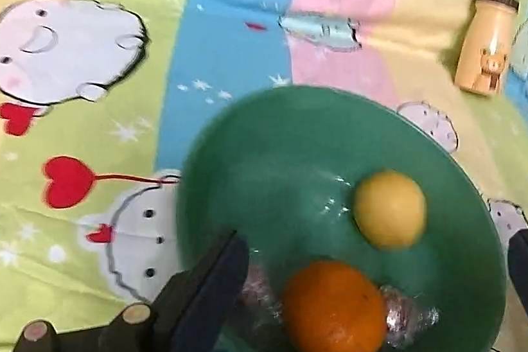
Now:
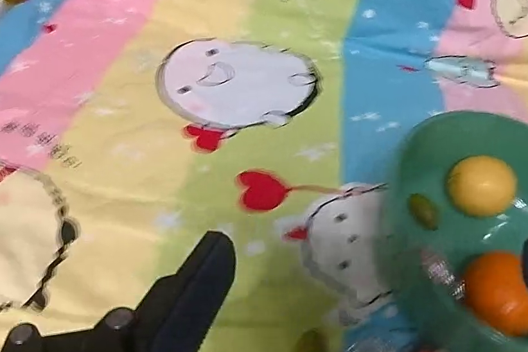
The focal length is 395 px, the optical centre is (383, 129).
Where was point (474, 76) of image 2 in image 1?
[335, 36]
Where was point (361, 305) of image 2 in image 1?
hidden
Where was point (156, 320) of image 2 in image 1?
on the gripper
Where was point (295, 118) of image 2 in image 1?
[114, 90]
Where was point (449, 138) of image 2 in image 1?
[269, 116]
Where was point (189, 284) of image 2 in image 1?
on the gripper
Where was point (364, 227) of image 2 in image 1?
[175, 225]
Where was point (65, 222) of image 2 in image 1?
out of view
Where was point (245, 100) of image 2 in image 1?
[64, 69]
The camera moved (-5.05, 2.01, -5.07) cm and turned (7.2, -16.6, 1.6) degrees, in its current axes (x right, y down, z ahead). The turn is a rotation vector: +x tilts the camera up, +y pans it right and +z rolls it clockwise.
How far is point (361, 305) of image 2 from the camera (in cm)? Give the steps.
In image 1: hidden, so can't triangulate
Depth: about 24.7 cm
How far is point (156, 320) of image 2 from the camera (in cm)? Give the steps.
In image 1: it moves with the camera, so can't triangulate
Depth: about 6.7 cm
